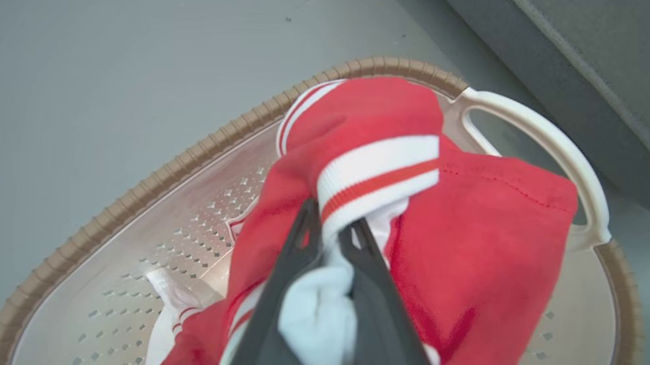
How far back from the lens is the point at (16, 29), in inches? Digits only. 13.8
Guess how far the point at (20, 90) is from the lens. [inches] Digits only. 13.1
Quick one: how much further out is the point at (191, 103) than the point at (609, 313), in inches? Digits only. 6.3
